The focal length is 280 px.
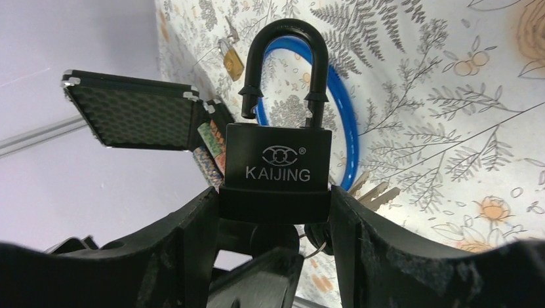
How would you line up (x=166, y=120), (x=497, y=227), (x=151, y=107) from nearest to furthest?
(x=497, y=227) < (x=151, y=107) < (x=166, y=120)

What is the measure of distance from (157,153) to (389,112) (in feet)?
2.52

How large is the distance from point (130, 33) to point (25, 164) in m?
0.45

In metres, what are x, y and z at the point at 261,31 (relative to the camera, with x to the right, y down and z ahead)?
(-0.006, -0.061, 0.142)

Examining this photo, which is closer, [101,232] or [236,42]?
[236,42]

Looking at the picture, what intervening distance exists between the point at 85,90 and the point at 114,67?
0.944ft

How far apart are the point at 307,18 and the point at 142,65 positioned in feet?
2.10

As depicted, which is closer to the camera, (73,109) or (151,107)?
(151,107)

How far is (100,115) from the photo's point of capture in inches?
21.51

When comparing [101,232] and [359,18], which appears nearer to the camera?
[359,18]

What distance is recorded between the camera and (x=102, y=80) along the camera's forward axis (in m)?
0.45

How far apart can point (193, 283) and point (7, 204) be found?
0.88m

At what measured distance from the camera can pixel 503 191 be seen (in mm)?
179

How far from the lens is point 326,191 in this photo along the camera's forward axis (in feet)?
0.45

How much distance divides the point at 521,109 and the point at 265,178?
14.6 cm

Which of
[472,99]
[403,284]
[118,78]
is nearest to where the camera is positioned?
[403,284]

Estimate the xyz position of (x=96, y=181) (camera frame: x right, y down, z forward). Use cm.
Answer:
(-48.7, 7.5, 78.2)

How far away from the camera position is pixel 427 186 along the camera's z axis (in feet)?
0.74

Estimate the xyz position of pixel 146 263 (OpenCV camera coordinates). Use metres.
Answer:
(-0.028, 0.024, 0.062)

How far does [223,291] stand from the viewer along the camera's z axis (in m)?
0.12

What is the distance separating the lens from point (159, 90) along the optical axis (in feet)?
1.56

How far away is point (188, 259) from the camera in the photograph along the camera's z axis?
0.09 meters

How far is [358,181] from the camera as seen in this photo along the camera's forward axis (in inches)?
11.69
